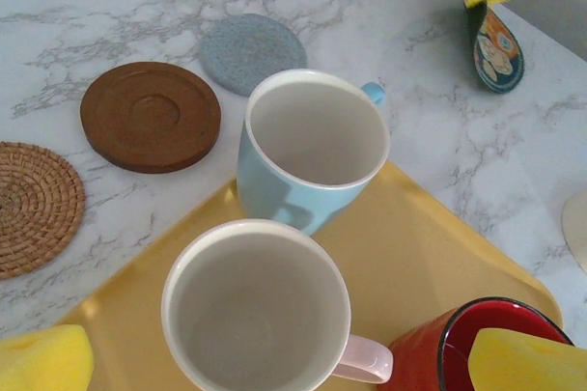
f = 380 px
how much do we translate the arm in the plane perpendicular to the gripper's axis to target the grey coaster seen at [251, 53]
3.2 cm left, 4.2 cm up.

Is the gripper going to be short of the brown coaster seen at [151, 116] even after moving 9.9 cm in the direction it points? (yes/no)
Yes.

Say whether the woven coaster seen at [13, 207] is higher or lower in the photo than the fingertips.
Higher.

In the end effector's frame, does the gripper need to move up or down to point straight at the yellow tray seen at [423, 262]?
Down.

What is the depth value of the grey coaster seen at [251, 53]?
36.5 cm.

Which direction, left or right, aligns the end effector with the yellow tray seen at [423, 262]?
Right.

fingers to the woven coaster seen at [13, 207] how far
24.7 cm.

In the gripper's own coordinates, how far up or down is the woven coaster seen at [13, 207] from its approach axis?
4.0 cm down.

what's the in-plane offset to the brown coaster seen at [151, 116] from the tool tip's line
10.8 cm left, 0.2 cm up.

